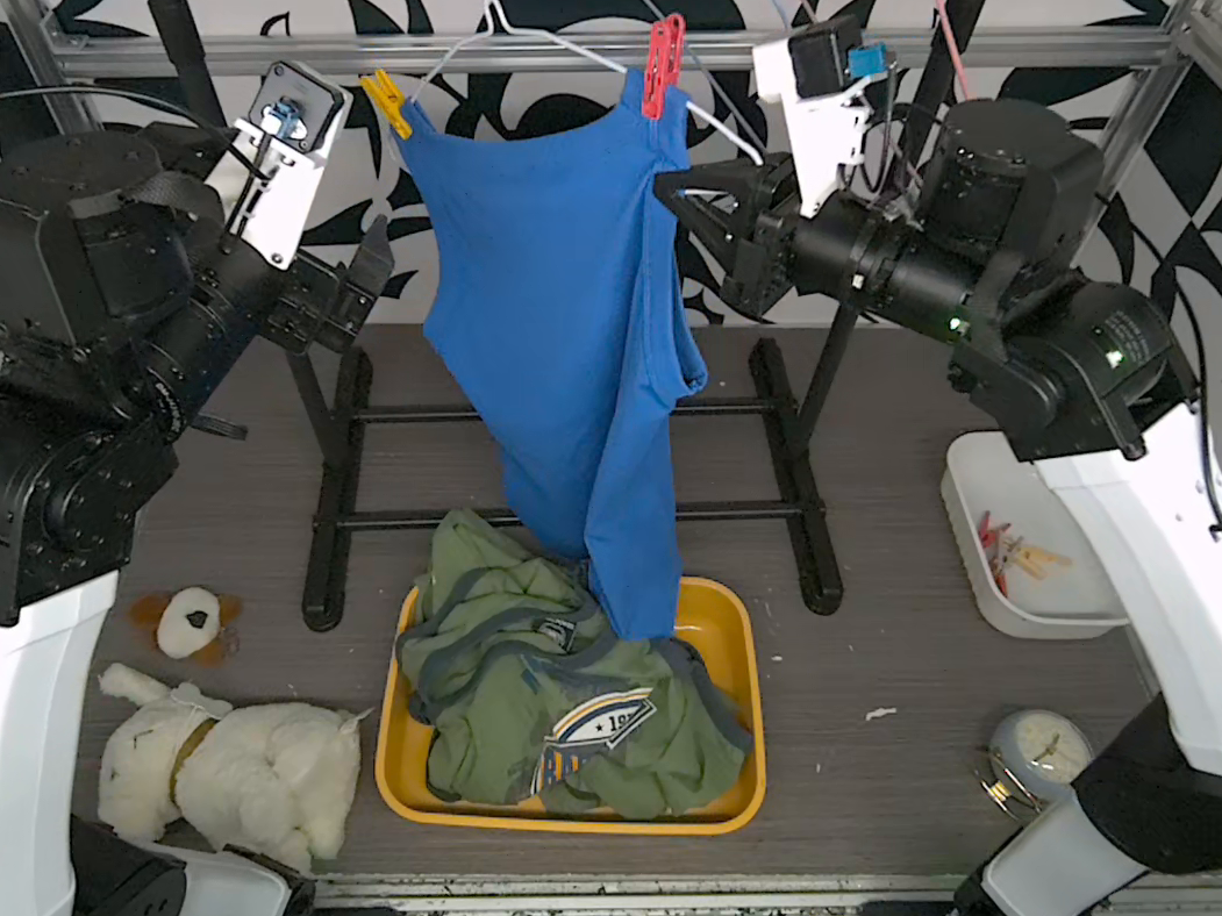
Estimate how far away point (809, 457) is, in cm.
106.0
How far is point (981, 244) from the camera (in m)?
0.415
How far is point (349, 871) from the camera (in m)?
0.800
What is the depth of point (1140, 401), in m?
0.427
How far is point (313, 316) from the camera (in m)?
0.465
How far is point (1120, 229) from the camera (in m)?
1.053
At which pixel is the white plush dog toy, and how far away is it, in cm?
(278, 781), 74.1 cm
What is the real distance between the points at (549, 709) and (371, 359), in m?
0.569
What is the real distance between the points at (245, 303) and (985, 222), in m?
0.348
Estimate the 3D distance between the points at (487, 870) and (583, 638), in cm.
22.5
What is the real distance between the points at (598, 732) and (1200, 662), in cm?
48.2
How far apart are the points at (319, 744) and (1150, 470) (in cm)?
66.0
